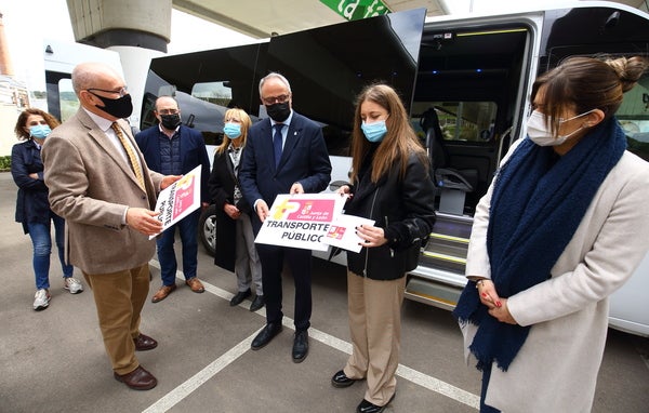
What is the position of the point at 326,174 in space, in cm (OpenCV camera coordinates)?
(1, -25, 247)

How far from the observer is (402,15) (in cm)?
259

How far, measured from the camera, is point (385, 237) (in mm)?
1535

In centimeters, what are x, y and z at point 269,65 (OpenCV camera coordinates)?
(-59, -152, 344)

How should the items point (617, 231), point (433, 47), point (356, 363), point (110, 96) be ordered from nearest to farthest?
point (617, 231)
point (110, 96)
point (356, 363)
point (433, 47)

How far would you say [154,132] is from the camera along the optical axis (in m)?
3.12

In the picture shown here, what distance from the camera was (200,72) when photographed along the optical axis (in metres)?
4.22

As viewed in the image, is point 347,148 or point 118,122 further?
point 347,148

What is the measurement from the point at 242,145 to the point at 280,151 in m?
0.76

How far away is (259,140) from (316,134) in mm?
426

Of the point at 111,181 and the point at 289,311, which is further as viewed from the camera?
the point at 289,311

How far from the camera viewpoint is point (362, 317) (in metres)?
1.97

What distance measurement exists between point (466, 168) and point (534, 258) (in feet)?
13.6

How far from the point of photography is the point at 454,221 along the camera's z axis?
346 centimetres

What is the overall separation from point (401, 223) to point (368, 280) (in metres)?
0.42

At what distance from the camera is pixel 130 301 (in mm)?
2068

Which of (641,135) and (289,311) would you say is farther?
(289,311)

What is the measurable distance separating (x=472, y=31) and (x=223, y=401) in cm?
337

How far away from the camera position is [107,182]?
1.85 meters

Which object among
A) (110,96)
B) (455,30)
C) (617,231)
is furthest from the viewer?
(455,30)

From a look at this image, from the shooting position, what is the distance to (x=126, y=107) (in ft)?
6.26

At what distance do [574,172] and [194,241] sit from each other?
132 inches

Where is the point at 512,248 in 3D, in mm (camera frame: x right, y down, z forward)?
(696, 154, 1186)
